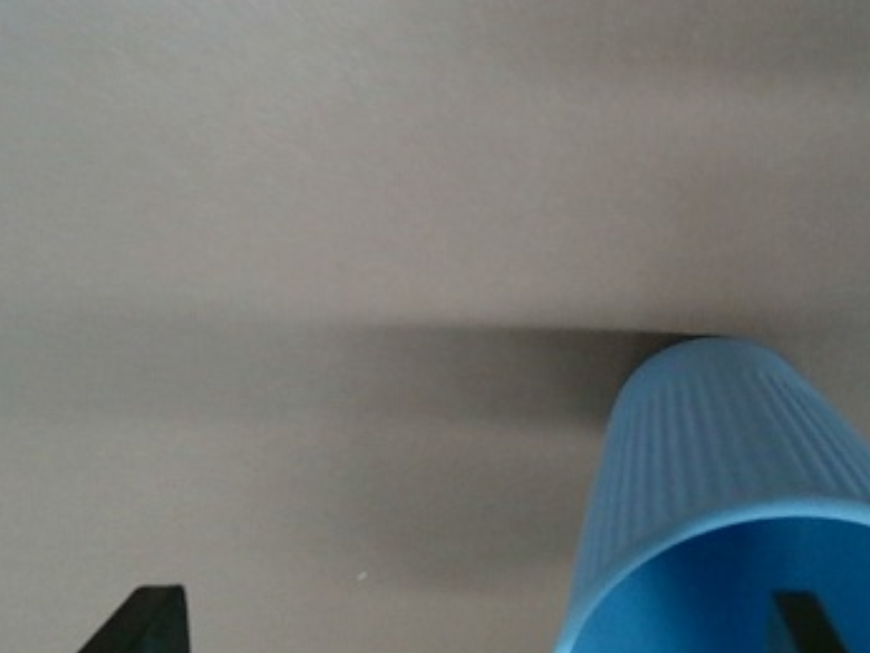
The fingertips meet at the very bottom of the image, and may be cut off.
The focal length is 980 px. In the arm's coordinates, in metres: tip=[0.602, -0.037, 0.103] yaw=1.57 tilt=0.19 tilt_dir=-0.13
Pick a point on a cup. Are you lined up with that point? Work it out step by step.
Cup: pixel (735, 495)
Where the gripper would land: (507, 405)
Error right in the picture ~ 0.042 m
Error up in the picture ~ 0.029 m (as if seen from straight overhead; perspective puts the point's pixel below the landing spot)
Picture right, in the arm's axes = (cos(yaw), sin(yaw)) = (cos(1.57), sin(1.57)) = (0.001, 1.000)
Picture up, in the arm's axes = (-sin(yaw), cos(yaw)) = (-1.000, 0.001)
Move = error right * picture right + error up * picture up = 0.042 * (0.001, 1.000) + 0.029 * (-1.000, 0.001) = (-0.029, 0.042) m
Target = tip + move = (0.602, -0.037) + (-0.029, 0.042) = (0.573, 0.005) m
Distance to move = sqrt((-0.029)**2 + 0.042**2) = 0.051 m
Lined up (within 0.02 m)? 0.051 >= 0.02, so no
